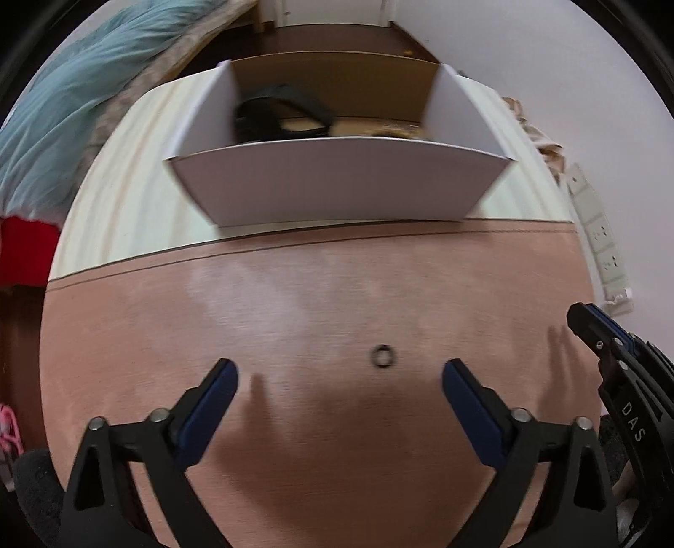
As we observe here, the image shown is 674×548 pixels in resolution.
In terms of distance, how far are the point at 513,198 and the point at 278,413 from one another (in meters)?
0.25

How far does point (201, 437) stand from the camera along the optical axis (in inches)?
2.69

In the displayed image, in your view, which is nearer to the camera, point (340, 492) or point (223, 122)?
point (340, 492)

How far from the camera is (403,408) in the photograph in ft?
0.44

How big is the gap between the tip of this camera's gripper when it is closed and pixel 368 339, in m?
0.02

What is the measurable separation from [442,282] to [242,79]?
8.63 inches

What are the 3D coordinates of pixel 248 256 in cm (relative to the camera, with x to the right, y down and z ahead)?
(-5.7, -1.9, 15.7)

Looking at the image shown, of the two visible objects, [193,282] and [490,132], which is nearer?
[490,132]

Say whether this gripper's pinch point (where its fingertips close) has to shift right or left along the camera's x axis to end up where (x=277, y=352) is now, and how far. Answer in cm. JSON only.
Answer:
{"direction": "left", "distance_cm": 3.4}

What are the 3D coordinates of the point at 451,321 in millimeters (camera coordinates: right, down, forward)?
(71, 22, 151)

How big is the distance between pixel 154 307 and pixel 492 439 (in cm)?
19.5

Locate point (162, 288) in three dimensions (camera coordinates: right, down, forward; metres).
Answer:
(-0.120, 0.001, 0.147)

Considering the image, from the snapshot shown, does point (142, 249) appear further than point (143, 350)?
Yes

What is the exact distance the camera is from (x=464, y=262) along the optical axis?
0.16m

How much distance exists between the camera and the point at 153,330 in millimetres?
138

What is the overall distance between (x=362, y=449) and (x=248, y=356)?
84 mm

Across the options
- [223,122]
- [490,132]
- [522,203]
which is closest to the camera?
[490,132]

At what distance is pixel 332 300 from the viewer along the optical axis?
0.495ft

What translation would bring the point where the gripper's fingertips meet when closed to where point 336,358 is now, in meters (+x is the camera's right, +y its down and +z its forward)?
(-0.001, 0.006, 0.011)

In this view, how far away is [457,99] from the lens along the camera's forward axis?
0.454ft

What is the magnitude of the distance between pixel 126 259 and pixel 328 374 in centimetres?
17.6

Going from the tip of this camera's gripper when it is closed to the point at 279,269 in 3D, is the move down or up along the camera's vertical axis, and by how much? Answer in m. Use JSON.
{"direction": "up", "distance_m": 0.045}

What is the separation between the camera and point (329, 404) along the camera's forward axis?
13.3 cm

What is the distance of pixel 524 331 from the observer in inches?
5.94

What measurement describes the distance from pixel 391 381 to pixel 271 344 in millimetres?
72

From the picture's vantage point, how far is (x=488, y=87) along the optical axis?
264 mm

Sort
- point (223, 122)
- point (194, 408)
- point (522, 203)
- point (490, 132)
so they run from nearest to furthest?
1. point (194, 408)
2. point (490, 132)
3. point (223, 122)
4. point (522, 203)
